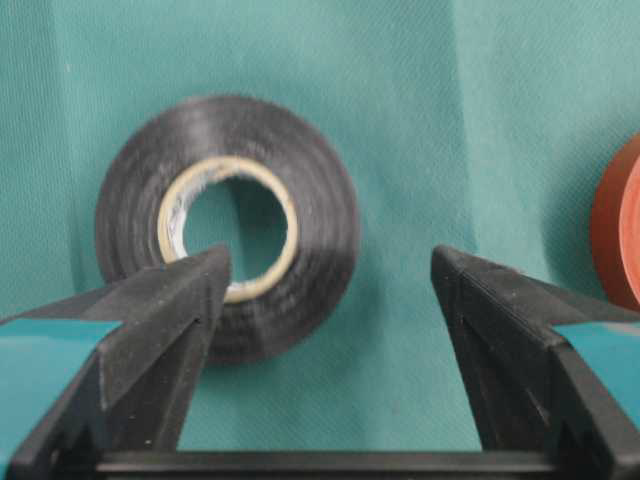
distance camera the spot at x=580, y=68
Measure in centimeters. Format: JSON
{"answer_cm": 18.6}
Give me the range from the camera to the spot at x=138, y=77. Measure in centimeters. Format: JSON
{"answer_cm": 18.3}
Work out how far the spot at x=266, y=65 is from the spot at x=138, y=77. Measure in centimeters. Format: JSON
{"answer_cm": 3.7}
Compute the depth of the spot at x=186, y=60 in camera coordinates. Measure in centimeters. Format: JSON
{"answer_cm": 18.4}
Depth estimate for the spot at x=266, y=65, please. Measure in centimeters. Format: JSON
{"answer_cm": 18.4}
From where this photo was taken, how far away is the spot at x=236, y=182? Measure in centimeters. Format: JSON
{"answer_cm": 18.3}
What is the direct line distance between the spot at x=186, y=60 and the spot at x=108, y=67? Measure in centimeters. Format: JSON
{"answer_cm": 2.3}
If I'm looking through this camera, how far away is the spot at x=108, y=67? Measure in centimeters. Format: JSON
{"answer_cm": 18.3}
